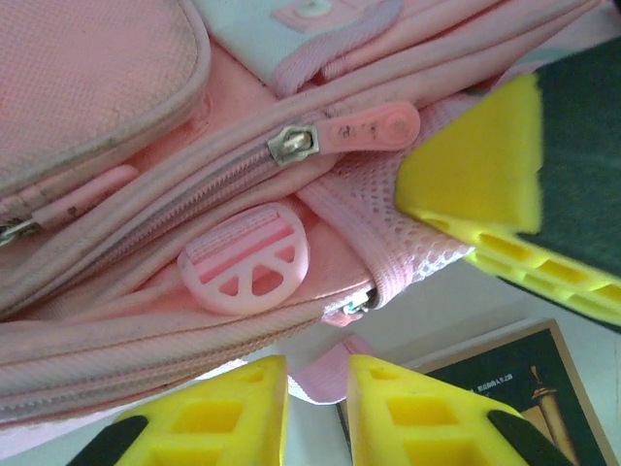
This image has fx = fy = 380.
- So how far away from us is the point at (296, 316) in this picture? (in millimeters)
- About 92mm
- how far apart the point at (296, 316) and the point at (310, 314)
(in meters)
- About 0.004m
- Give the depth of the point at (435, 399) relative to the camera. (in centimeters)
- About 7.0cm
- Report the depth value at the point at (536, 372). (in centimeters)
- About 22.7cm
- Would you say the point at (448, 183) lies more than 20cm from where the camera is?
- No
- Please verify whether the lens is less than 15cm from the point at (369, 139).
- Yes
